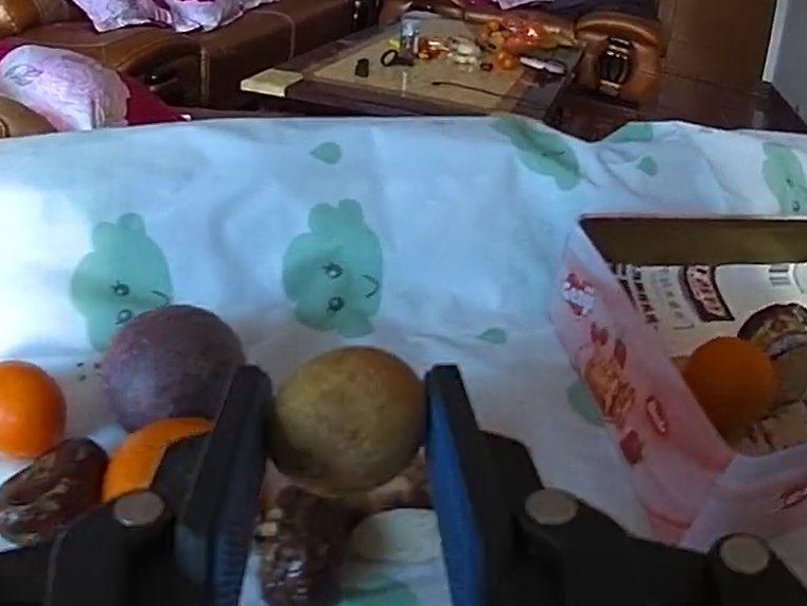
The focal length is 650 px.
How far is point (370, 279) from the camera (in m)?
0.286
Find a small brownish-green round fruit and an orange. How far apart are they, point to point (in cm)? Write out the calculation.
Small brownish-green round fruit: pixel (349, 413), depth ≈ 10.4 cm
Orange: pixel (13, 403), depth ≈ 19.0 cm
Offset across the image ≈ 11.5 cm
Depth offset = 19.0 - 10.4 = 8.6 cm
Straight-line distance = √(offset across the image² + depth offset²) = √(11.5² + 8.6²) = 14.4 cm
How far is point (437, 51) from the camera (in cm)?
204.4
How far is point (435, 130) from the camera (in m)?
0.311
